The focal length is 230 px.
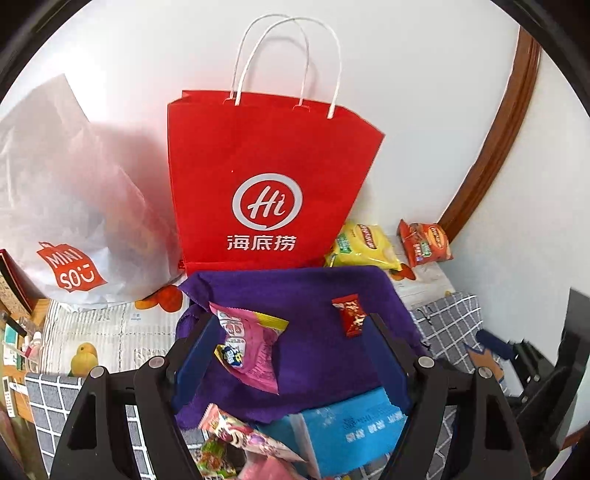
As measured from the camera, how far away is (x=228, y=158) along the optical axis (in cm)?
20.8

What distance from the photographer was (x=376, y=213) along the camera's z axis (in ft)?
1.621

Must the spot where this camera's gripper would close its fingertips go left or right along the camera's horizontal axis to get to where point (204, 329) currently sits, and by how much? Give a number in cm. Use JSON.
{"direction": "left", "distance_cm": 3.9}

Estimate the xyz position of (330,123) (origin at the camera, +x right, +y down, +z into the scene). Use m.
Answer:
(0.040, -0.134, 0.199)

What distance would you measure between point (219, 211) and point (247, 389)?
0.218m

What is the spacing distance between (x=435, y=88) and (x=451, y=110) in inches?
3.14

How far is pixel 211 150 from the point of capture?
19.6cm

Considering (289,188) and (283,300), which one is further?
(283,300)

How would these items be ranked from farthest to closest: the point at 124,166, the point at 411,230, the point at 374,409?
the point at 411,230
the point at 124,166
the point at 374,409

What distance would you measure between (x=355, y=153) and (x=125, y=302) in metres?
0.379

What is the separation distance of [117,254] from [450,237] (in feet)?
2.611

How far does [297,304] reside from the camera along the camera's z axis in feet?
1.149

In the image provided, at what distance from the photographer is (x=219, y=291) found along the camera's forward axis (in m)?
0.333

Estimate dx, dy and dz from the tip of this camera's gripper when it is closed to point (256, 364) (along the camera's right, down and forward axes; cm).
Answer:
(-4.0, 9.1, 11.2)

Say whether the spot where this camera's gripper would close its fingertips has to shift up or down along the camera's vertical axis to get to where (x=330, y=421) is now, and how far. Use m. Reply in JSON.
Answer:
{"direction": "down", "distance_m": 0.137}

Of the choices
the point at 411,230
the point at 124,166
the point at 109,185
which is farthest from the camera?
the point at 411,230

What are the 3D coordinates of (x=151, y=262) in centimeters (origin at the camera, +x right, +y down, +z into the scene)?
(-19.2, 0.8, 27.1)

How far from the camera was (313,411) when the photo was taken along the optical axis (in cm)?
20.0

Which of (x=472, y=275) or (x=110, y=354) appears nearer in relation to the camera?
(x=110, y=354)

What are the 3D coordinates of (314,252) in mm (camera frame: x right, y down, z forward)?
(35, -7, 348)

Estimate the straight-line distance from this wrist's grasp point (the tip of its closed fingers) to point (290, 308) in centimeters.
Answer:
21.9

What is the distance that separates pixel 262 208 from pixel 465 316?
514mm

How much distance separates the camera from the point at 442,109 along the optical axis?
30.6cm

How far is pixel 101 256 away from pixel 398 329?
0.432 meters

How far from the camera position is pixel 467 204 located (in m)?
0.496

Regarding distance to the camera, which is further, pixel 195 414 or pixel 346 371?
pixel 346 371

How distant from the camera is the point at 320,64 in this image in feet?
0.741
